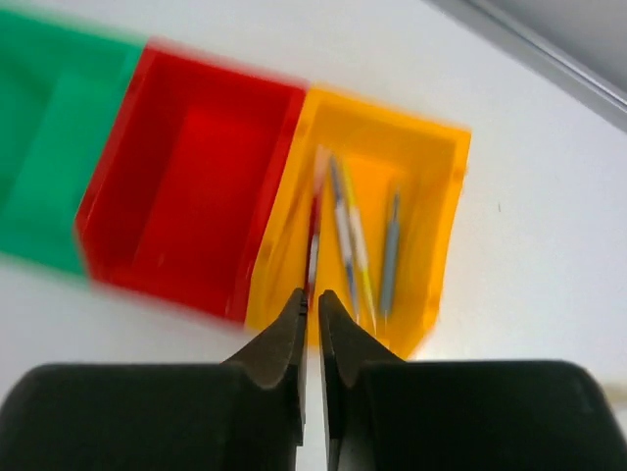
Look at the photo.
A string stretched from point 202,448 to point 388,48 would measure 15.4 inches.
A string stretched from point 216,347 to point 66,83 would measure 10.4 inches.
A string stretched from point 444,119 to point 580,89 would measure 5.6 inches.
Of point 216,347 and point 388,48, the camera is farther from point 388,48.
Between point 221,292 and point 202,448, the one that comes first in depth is point 202,448.
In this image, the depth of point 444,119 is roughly 13.7 inches.
